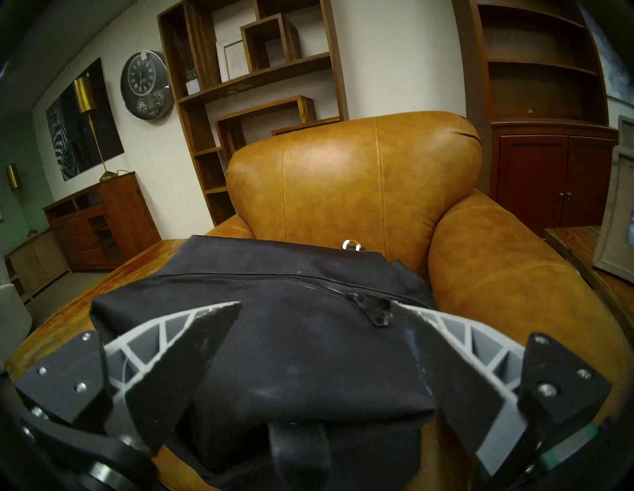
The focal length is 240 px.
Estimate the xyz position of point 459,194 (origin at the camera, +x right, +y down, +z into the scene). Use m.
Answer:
(0.407, -0.127, 0.643)

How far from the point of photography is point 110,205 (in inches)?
76.35

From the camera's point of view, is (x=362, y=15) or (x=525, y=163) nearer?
(x=525, y=163)

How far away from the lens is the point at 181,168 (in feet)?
6.750

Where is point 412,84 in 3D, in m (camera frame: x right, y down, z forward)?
(0.611, -0.970, 1.377)

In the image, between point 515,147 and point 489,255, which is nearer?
point 489,255

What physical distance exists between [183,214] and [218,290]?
7.818 ft

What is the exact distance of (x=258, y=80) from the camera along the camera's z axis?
4.755 feet

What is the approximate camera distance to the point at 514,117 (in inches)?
42.26

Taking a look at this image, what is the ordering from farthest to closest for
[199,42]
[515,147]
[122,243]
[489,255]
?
[122,243] → [199,42] → [515,147] → [489,255]

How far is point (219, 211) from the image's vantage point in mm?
1911

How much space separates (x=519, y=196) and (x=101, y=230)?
3.442 m

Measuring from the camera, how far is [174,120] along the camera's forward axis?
6.118 ft

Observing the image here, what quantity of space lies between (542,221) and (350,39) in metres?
1.568

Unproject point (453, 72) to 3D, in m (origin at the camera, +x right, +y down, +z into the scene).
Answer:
(0.849, -1.022, 1.279)

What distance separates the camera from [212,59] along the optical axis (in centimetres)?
149.6

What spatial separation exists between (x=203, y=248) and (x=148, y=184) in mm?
2495

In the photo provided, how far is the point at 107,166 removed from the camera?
2.284 meters

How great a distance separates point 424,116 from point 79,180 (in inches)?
150.30

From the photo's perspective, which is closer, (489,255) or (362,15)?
(489,255)

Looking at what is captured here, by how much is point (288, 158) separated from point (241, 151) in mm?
231

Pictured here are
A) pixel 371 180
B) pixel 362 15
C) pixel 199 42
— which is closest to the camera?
pixel 371 180

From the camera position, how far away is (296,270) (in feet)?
0.879
